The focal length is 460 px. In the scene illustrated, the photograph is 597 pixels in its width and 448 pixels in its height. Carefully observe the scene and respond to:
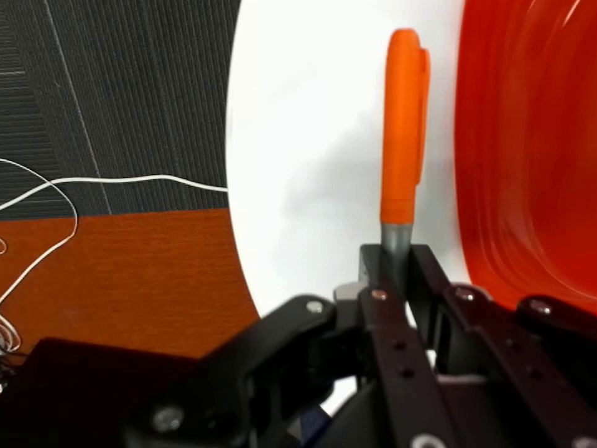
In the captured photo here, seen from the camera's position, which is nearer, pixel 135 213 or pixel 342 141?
pixel 342 141

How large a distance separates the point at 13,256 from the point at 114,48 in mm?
614

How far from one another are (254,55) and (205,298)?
1064mm

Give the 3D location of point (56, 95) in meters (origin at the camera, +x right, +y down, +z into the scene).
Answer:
(-0.507, -0.270, 0.974)

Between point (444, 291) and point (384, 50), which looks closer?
point (444, 291)

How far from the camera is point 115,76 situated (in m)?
0.949

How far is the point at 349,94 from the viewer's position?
222 millimetres

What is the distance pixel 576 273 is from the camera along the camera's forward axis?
252mm

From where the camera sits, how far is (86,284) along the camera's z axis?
47.68 inches

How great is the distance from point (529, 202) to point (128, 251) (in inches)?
42.23

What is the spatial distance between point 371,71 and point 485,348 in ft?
0.511

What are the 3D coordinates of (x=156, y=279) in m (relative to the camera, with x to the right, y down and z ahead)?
(-0.368, 0.145, 1.194)

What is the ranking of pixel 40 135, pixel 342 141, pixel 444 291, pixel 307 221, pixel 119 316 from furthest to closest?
pixel 119 316, pixel 40 135, pixel 307 221, pixel 342 141, pixel 444 291

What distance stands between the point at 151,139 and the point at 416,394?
1016mm

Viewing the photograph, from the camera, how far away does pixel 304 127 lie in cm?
23.1

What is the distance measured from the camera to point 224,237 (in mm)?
1123

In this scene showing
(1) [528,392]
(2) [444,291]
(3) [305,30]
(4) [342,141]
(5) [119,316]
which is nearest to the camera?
(1) [528,392]

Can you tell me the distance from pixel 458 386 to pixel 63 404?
1305 millimetres

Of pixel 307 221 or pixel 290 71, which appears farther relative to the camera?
pixel 307 221

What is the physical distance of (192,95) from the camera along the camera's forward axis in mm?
964

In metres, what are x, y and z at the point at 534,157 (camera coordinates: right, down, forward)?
(0.117, -0.033, 0.223)

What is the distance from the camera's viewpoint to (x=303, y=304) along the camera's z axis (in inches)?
4.71

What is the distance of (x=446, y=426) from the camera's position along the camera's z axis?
0.236 feet
